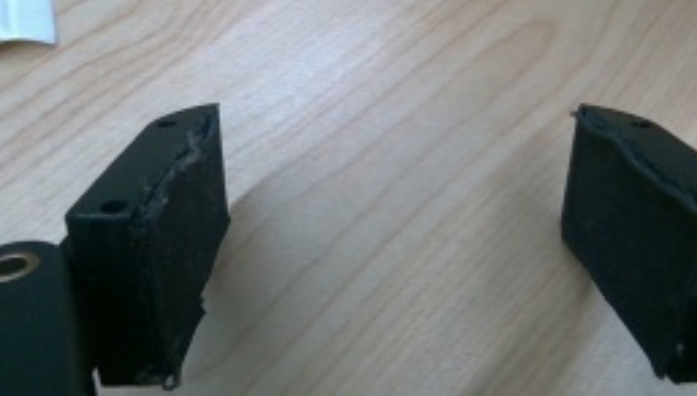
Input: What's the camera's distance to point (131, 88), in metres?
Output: 0.117 metres.
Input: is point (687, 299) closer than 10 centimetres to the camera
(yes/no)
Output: Yes.
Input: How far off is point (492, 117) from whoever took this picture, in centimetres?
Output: 11.3 centimetres.
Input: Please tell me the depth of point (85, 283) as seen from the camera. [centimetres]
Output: 6.5 centimetres.
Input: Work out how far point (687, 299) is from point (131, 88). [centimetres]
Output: 10.1 centimetres.
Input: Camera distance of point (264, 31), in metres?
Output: 0.122 metres.
